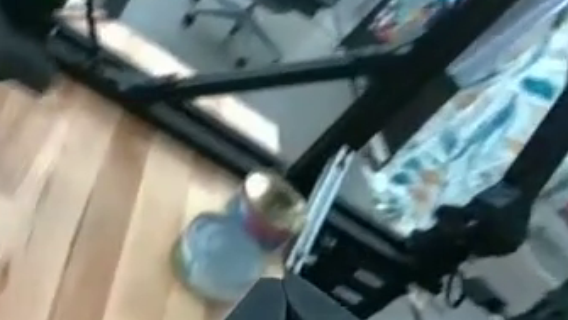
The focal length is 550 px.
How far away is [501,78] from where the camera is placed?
10.134ft

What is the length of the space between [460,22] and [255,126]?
31.1cm

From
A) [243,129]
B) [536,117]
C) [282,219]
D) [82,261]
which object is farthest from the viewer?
[536,117]

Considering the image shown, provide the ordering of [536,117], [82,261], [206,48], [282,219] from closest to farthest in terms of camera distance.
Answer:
[82,261] → [282,219] → [536,117] → [206,48]

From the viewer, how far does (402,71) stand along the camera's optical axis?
0.597 metres

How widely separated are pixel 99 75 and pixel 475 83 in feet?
9.794

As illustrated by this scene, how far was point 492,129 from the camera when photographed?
2917 millimetres

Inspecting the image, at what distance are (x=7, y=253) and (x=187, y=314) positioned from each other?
157 mm

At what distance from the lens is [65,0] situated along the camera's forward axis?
38.2 centimetres

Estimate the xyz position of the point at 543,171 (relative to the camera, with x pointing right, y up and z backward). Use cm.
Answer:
(31.3, -1.6, -69.6)

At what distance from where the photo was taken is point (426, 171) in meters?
3.180

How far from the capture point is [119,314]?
1.361 feet

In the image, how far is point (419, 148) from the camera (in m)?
3.373

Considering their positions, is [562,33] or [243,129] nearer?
[243,129]

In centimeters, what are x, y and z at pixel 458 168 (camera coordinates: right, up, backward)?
(90.2, -5.1, -296.1)

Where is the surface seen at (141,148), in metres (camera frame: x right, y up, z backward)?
(-0.154, 0.012, -0.585)

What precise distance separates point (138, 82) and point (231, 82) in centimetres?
10.6

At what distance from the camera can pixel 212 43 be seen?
3156mm

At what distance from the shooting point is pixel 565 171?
7.919ft

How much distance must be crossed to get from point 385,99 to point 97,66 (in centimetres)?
31.6

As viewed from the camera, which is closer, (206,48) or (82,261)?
(82,261)

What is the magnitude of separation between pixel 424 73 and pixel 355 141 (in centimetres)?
10.5

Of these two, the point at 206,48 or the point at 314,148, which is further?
the point at 206,48
